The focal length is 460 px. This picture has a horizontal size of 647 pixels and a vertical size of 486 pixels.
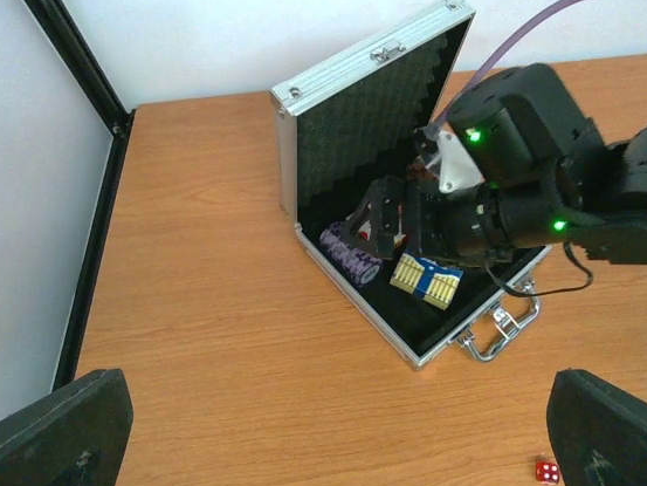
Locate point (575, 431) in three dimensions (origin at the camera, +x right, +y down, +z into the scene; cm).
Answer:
(4.7, 3.5, 8.5)

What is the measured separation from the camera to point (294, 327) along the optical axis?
0.504m

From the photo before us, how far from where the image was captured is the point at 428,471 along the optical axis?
41.9 cm

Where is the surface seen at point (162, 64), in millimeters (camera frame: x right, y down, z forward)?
(-239, -264, 675)

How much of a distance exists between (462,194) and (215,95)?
1.645ft

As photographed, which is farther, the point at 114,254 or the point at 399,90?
the point at 114,254

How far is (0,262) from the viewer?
1.565ft

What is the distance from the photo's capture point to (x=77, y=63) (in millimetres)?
635

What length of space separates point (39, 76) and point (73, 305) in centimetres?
28.8

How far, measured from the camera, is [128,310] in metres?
0.529

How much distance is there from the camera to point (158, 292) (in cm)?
53.9

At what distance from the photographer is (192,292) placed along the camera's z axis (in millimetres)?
535

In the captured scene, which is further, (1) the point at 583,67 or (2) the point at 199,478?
(1) the point at 583,67

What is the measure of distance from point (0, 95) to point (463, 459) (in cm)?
60.5

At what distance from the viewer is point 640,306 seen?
0.486 meters

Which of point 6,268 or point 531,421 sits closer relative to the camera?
point 531,421

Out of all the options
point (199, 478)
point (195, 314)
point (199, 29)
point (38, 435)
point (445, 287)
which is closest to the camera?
point (38, 435)

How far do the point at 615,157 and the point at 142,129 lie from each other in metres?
0.624

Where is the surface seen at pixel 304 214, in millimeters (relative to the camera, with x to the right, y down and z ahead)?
(-21, -33, 531)

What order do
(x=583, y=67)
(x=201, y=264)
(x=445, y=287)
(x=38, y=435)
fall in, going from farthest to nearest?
(x=583, y=67)
(x=201, y=264)
(x=445, y=287)
(x=38, y=435)

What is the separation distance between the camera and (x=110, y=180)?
686mm

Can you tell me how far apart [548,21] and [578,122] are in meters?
0.487

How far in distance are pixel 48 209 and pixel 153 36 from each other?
27.5cm
